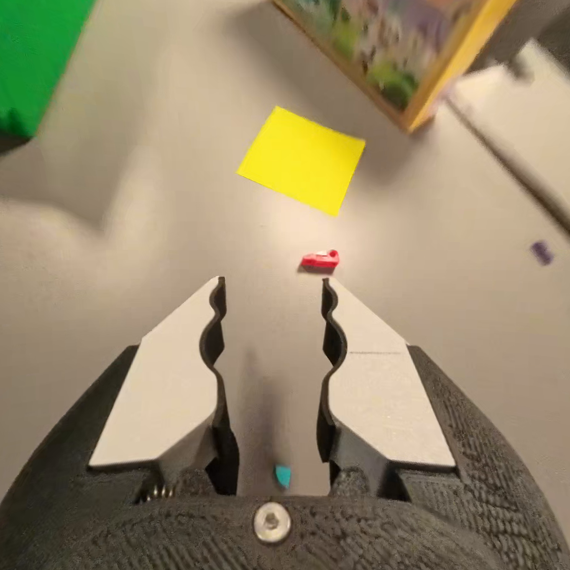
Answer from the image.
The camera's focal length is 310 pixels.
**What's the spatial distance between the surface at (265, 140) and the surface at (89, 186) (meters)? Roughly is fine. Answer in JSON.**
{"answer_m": 0.13}

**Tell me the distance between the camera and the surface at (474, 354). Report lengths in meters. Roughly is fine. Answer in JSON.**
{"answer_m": 0.20}

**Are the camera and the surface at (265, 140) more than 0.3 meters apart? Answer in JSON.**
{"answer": false}

